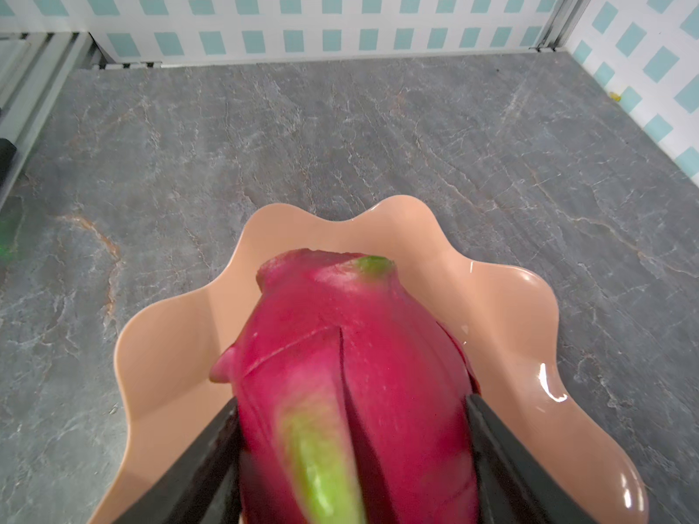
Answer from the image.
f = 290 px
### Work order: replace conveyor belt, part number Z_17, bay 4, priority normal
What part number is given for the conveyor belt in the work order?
The part number for the conveyor belt is Z_17.

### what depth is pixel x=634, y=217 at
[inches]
Looks like 12 in.

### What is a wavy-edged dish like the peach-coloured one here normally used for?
It is normally used for holding or serving food.

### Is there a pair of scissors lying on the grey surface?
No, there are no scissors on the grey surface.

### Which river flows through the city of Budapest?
The Danube

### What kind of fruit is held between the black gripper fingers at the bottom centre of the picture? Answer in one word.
Pitaya

